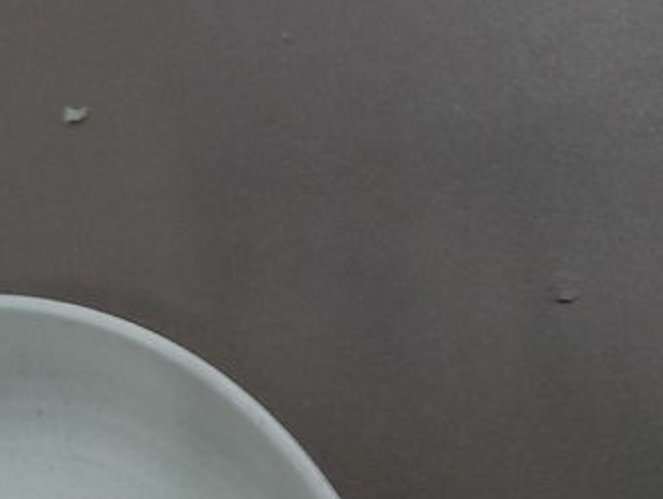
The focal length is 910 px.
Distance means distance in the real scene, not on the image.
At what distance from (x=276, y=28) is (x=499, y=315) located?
9.1 cm

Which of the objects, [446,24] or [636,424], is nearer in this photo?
[636,424]

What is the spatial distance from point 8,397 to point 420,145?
0.11 metres

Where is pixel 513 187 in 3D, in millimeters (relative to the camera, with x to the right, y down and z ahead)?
(40, -13, 200)

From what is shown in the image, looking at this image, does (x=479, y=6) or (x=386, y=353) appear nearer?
(x=386, y=353)

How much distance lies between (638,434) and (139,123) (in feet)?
0.45

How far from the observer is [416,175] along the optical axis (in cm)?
20.6

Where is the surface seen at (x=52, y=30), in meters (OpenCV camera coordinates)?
(-0.072, -0.056, 0.243)

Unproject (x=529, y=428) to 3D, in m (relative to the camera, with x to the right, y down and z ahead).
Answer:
(0.040, 0.036, 0.181)

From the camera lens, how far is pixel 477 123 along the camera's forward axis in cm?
20.7

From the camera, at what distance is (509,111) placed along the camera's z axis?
20.6 cm

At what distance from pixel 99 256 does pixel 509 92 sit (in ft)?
0.33

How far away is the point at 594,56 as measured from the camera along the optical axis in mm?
206

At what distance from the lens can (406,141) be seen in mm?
209

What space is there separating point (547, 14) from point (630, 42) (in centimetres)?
2.0

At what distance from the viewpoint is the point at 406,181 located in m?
0.21

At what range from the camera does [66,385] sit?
0.634 feet

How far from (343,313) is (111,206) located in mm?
64

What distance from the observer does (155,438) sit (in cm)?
19.1

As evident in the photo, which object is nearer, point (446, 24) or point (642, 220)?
point (642, 220)

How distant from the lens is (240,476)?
7.28 inches
